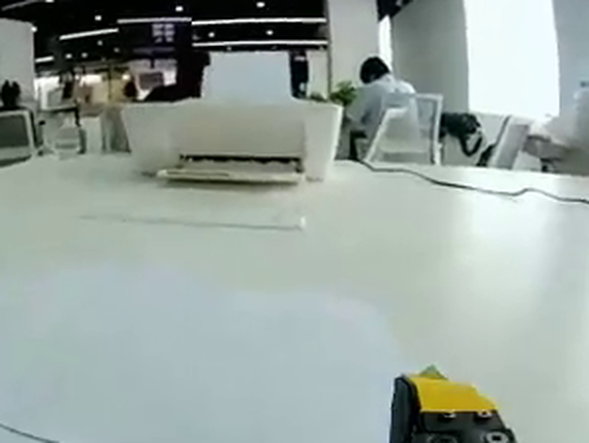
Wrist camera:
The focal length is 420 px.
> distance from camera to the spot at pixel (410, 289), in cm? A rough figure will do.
35 cm.
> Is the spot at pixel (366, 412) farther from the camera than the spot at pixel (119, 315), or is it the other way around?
The spot at pixel (119, 315).
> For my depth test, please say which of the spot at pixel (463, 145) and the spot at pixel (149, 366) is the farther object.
The spot at pixel (463, 145).
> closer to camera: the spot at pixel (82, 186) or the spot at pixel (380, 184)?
The spot at pixel (82, 186).
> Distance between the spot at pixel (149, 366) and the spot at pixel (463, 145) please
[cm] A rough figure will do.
345 cm.
